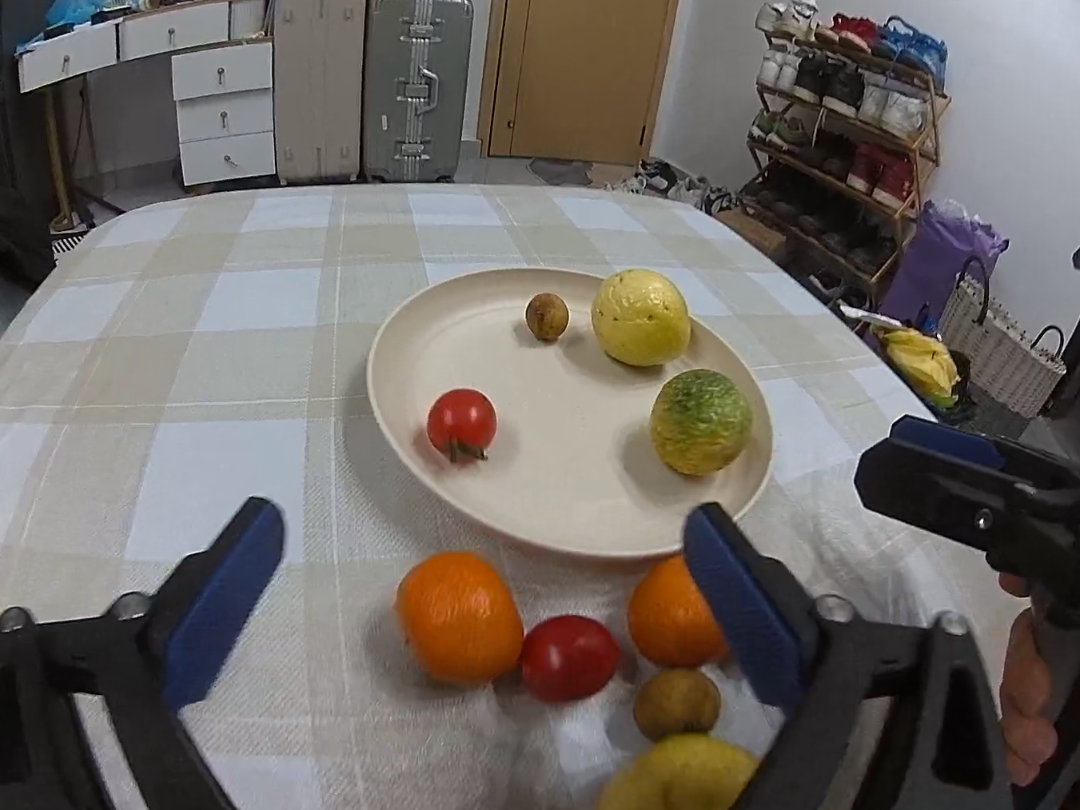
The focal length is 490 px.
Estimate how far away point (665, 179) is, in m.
2.479
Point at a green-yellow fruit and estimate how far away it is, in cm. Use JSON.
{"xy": [700, 422], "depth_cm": 22.4}
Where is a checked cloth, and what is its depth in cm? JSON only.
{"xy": [177, 357], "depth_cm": 28.7}
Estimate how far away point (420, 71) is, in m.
1.660
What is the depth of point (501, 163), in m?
2.606
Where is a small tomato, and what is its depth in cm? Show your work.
Location: (462, 422)
Edges: (425, 426), (496, 426)
Size in pixels = 496 - 425 = 71 px
Real size ≈ 3.4 cm
Depth = focal length · real size / size in pixels = 490 · 3.4 / 71 = 23.5 cm
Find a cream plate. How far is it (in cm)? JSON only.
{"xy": [496, 500], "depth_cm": 22.9}
